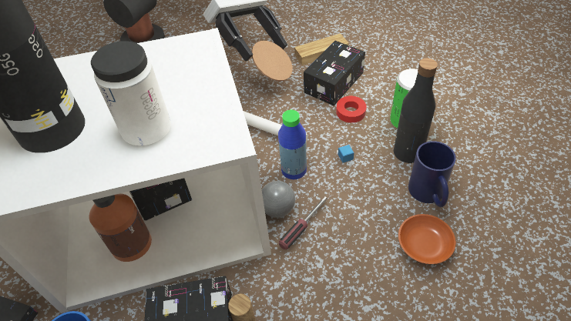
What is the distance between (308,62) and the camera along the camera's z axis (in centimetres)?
114.9

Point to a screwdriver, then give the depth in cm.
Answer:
(297, 229), 83.4 cm

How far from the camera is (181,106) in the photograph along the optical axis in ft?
2.235

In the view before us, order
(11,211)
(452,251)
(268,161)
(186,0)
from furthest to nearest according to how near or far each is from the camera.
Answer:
1. (186,0)
2. (268,161)
3. (452,251)
4. (11,211)

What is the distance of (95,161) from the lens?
2.048ft

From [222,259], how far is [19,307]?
0.318 m

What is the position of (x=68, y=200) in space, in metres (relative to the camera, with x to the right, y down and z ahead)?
(-0.265, 0.049, 0.590)

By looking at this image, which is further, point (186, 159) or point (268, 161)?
point (268, 161)

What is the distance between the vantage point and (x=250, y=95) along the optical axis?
3.568ft

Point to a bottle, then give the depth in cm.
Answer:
[416,113], 83.4 cm

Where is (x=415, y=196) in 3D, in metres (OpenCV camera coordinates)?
(0.246, 0.068, 0.880)

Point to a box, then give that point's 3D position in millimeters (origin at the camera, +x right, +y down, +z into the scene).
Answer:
[189,312], at (-140, 222, 701)

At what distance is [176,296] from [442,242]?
45.3 cm

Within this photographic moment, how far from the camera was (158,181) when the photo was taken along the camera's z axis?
607 mm

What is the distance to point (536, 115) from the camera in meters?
1.005

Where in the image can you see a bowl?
[427, 239]

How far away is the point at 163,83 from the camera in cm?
71.5

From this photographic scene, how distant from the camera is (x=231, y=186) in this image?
2.988 feet

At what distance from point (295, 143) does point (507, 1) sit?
85.2 cm

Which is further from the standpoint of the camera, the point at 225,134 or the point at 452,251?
the point at 452,251

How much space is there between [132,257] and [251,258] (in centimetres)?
20.1
